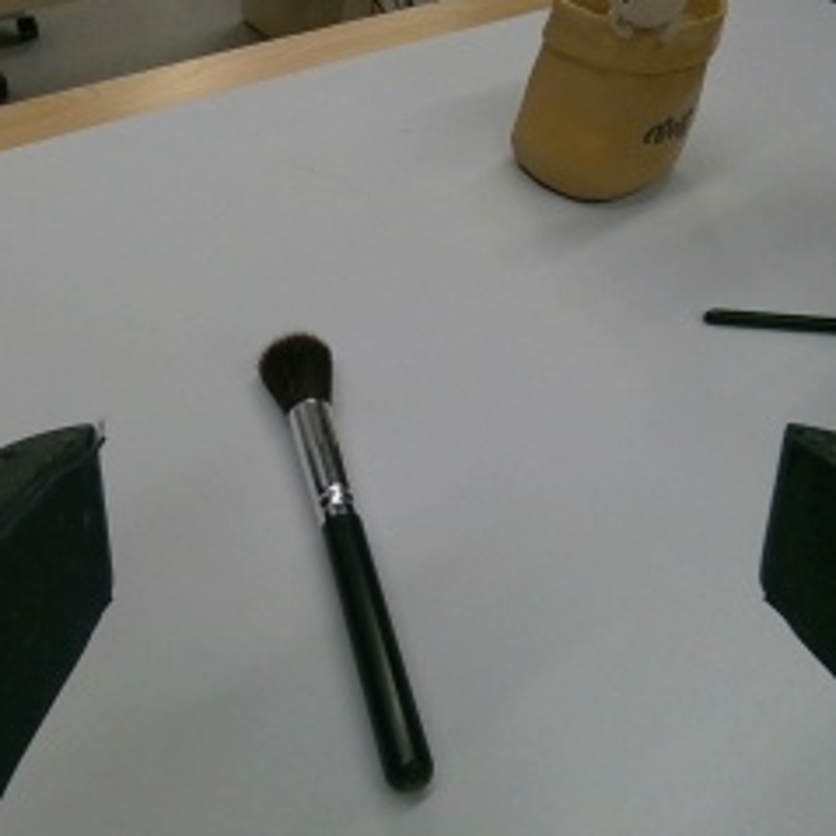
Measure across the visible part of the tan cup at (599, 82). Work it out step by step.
Actual size: about 7.3 cm
Opposite edges: (537, 63), (693, 112)
Size in pixels = sqrt((693 - 537)^2 + (112 - 63)^2) = 164 px
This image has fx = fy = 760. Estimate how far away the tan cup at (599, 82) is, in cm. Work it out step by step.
Depth = focal length * actual size / size in pixels = 760 * 7.3 / 164 = 33.8 cm
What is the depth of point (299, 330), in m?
0.289
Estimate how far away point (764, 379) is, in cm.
27.5
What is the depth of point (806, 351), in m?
0.286
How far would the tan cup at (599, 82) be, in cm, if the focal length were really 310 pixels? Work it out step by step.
Depth = focal length * actual size / size in pixels = 310 * 7.3 / 164 = 13.8 cm
